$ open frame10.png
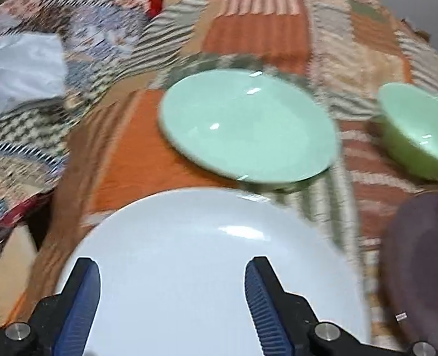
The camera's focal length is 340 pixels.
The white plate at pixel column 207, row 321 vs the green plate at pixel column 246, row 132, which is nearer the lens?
The white plate sits closer.
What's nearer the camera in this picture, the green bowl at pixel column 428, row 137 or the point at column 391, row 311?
The point at column 391, row 311 is in front.
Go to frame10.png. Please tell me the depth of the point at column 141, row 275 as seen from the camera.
The point at column 141, row 275 sits about 214mm away.
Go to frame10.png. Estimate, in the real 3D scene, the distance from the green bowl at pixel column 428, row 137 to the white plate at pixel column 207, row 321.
They're about 354mm apart.
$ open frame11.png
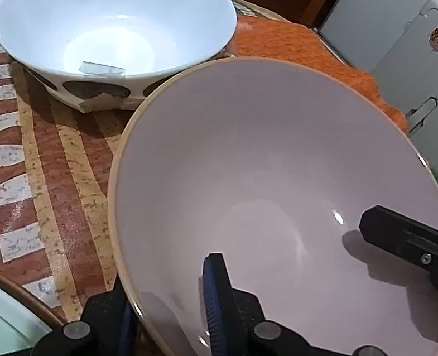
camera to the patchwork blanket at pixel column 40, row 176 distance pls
Looks like 136mm.
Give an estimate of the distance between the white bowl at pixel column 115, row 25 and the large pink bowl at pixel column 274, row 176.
Somewhere around 156mm.
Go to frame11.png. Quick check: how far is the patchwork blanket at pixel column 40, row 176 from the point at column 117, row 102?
Roughly 55mm.
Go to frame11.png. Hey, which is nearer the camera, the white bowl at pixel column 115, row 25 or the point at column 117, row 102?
That's the point at column 117, row 102.
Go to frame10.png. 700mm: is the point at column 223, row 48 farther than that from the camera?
no
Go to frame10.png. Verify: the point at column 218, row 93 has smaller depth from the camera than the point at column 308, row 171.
no
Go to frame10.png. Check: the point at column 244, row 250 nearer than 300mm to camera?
yes
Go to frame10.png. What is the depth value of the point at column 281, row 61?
474mm or so.
